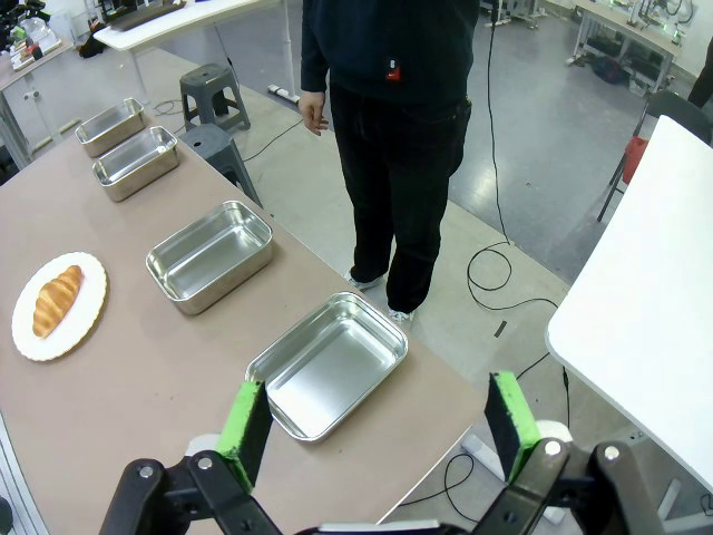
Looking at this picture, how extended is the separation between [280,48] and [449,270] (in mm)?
2696

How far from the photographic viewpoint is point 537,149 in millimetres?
2277

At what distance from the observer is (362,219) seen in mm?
1330

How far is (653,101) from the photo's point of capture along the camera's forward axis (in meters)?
1.494

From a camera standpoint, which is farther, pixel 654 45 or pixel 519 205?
pixel 654 45

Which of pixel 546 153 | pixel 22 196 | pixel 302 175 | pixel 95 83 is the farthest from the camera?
pixel 95 83

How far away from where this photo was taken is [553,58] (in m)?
3.206

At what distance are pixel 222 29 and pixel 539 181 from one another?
359.7 centimetres

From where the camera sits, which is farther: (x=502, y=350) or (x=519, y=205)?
(x=519, y=205)

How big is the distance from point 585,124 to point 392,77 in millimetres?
2519

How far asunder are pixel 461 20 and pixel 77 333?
849 millimetres

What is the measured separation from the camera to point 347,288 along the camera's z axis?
0.602 m

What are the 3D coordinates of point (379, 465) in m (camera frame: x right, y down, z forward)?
(0.027, 0.230, 0.451)

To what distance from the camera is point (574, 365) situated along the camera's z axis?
533mm

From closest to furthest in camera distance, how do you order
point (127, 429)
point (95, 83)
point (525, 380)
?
point (127, 429) → point (525, 380) → point (95, 83)

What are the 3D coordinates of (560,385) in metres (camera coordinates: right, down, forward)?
(0.792, 0.426, 1.392)

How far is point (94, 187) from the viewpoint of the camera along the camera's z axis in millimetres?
760

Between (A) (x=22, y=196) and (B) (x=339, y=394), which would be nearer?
(B) (x=339, y=394)

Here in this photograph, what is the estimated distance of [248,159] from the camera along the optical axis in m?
2.212

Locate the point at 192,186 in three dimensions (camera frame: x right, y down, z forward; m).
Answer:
(-0.327, -0.176, 0.741)

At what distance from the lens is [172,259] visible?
1.980ft

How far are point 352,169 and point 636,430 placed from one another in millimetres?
970

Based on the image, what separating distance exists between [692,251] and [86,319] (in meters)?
1.200
